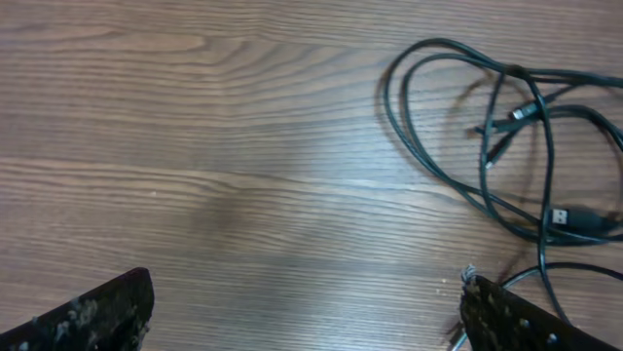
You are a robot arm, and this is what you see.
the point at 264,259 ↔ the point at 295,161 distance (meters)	0.092
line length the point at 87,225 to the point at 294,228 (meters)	0.188
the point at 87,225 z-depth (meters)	0.284
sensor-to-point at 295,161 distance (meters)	0.285
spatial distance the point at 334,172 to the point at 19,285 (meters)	0.301
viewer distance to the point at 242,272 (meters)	0.283
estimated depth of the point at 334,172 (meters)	0.285
